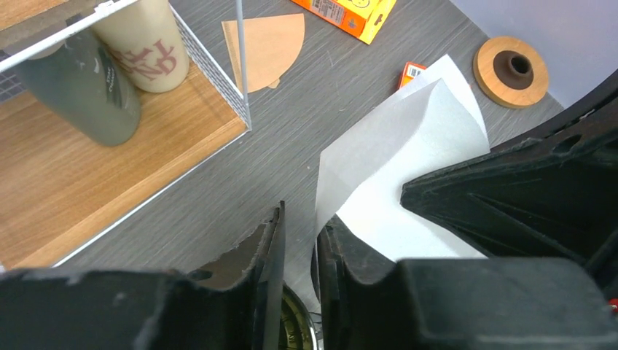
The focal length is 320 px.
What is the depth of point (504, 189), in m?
0.13
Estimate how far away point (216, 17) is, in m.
0.44
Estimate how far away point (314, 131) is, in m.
0.42
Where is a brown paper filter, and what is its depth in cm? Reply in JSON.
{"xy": [273, 33], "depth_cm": 44.5}
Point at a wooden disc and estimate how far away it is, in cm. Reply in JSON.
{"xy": [507, 96], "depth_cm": 46.3}
